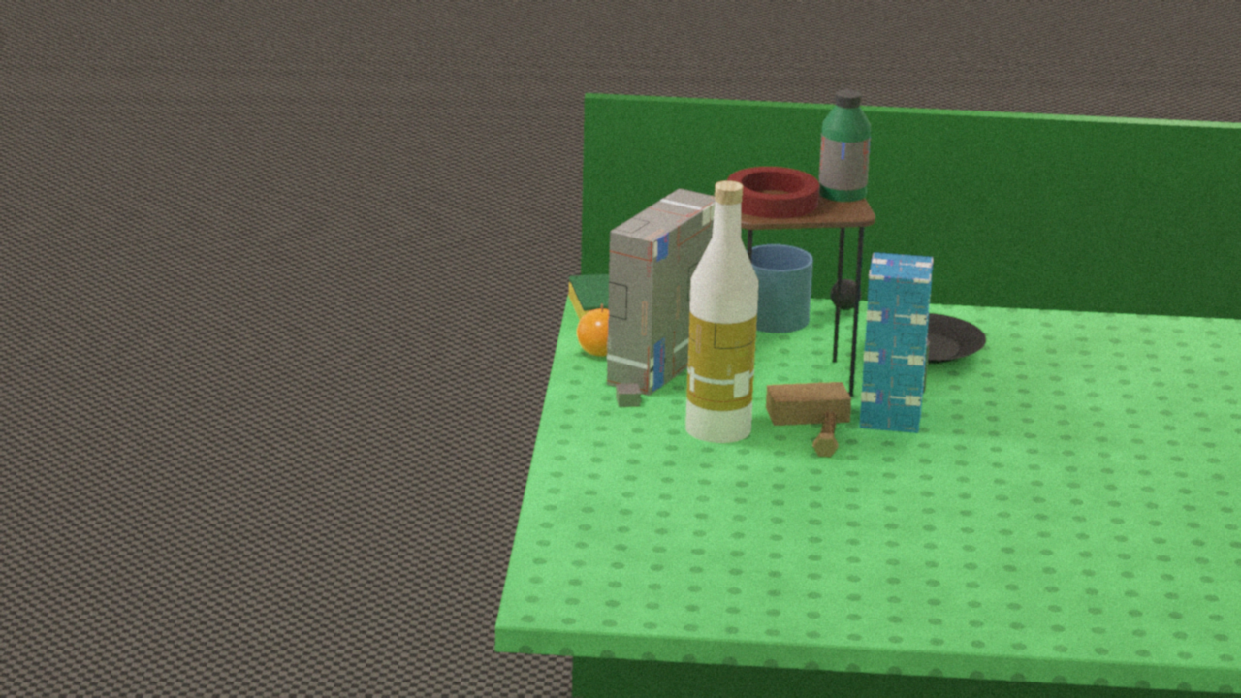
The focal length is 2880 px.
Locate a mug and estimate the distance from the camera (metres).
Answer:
[782,288], 3.576 metres

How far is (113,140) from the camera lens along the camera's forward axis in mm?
6523

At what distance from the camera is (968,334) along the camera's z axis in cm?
358.0

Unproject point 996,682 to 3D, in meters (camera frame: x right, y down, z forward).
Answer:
(0.559, 0.496, 4.286)

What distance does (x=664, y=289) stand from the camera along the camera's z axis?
339.0cm

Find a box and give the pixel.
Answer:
(895,342)

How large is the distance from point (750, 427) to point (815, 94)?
3686 mm

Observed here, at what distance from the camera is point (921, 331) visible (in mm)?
3292

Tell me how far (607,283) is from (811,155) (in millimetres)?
457

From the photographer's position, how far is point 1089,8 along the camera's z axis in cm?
764.0

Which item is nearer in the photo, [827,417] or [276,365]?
[827,417]

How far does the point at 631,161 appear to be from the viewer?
13.096 feet

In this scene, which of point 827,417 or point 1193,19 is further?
point 1193,19

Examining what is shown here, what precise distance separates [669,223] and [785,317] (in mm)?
273

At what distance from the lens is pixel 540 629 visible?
2905 millimetres

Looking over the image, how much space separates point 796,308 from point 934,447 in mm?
355

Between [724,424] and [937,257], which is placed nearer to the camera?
[724,424]

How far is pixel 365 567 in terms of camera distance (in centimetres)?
470.3

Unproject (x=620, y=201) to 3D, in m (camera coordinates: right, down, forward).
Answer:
(-0.001, -0.206, 4.017)
